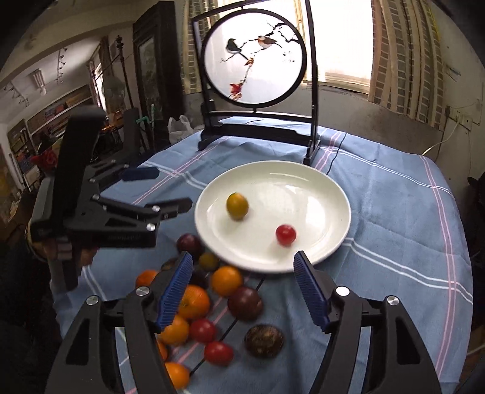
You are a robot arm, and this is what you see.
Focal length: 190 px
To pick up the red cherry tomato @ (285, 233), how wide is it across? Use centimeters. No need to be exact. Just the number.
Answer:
3
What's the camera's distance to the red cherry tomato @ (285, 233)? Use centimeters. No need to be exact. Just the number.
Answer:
25
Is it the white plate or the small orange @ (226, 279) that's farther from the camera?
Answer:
white plate
